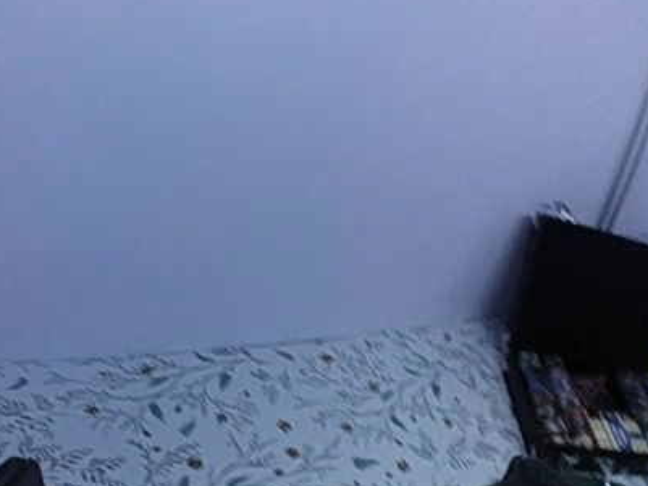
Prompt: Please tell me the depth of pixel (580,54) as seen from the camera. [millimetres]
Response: About 715 mm from the camera.

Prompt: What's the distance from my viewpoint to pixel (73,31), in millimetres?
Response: It's about 427 mm away.

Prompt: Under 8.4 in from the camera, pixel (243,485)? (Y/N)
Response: N

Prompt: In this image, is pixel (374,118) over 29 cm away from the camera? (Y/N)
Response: Y

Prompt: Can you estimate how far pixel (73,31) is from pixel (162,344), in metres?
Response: ~0.382 m

